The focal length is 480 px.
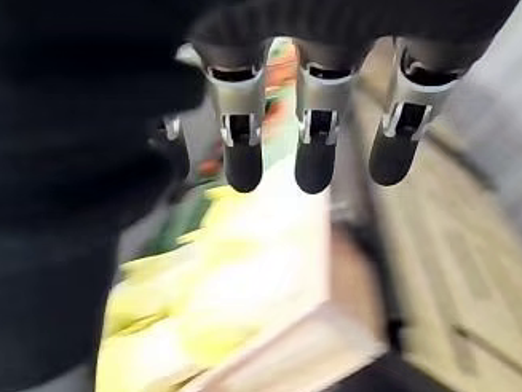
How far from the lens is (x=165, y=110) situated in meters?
0.062

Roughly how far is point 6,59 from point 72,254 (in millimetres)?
23

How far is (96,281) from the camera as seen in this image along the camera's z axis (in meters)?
0.063

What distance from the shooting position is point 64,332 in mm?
62

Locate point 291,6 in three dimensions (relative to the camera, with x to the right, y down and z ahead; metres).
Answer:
(0.004, -0.027, 0.074)

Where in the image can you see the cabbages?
(214, 252)

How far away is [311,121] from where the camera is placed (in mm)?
169

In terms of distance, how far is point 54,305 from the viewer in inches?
2.33

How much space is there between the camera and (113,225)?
6.0cm

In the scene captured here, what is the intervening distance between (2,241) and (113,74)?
22 mm

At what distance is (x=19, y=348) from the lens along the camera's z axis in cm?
5.9

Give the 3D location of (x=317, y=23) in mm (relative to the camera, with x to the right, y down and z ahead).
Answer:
(8, -26, 78)

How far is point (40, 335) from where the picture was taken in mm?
60

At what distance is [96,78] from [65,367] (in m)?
0.040
